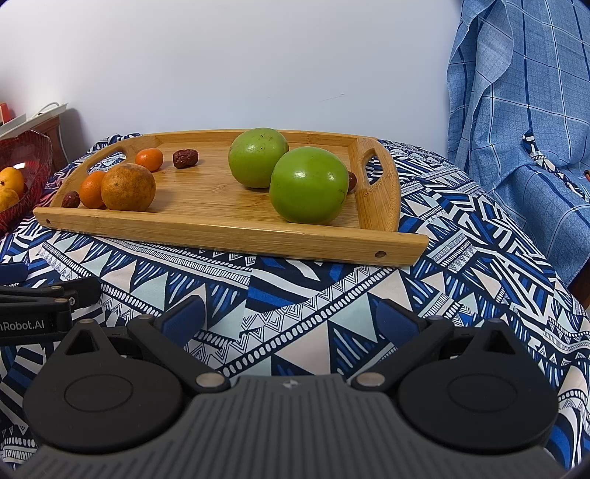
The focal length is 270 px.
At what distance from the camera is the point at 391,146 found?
47.3cm

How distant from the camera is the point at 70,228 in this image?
0.206 meters

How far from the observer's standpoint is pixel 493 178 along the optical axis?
0.411 metres

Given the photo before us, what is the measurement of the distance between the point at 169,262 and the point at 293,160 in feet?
0.374

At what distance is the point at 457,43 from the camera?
372mm

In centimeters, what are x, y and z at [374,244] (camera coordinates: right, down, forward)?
(5.3, 0.6, 17.0)

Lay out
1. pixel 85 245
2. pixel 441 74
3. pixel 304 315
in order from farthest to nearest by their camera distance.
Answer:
1. pixel 441 74
2. pixel 85 245
3. pixel 304 315

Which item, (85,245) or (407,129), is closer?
(85,245)

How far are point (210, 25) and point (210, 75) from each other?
115 mm

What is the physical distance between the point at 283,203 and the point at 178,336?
11.8 cm

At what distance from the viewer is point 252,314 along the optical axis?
154 mm

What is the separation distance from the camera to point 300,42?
17.69 inches

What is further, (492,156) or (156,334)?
(492,156)

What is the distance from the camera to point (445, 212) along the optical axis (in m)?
0.262

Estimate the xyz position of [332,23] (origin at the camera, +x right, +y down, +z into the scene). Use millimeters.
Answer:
(80, -417, 420)

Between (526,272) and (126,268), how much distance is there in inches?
13.80

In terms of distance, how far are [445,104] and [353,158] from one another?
0.381 meters

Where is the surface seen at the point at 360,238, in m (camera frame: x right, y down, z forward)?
(0.043, 0.002, 0.169)

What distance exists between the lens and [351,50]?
454 mm

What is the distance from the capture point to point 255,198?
0.245 meters

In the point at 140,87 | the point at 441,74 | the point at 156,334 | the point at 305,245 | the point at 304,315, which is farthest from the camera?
the point at 140,87

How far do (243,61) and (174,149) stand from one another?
0.259 m
